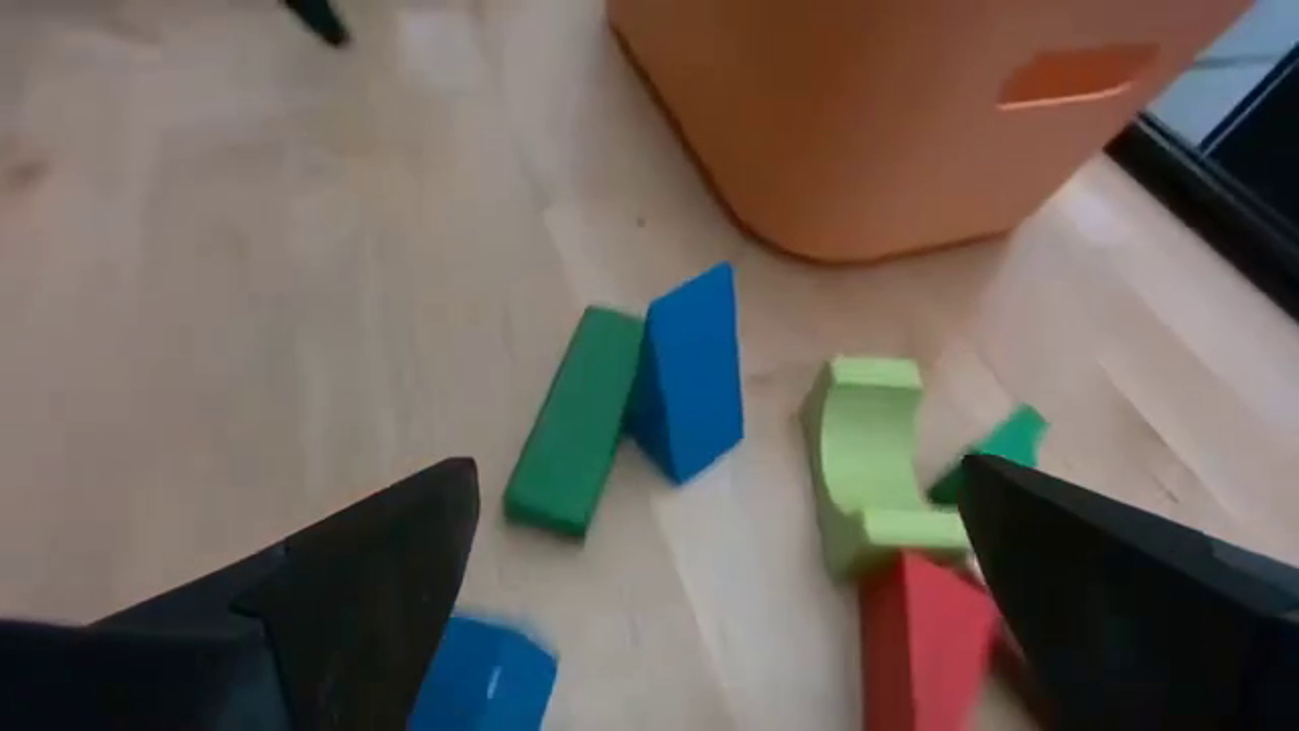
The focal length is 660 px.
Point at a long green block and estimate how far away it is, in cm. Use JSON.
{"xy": [565, 457], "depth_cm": 18.7}
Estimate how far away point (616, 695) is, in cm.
16.5
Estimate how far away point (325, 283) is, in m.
0.23
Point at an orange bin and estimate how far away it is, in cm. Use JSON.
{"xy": [890, 120], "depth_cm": 20.6}
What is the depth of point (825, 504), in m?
0.20
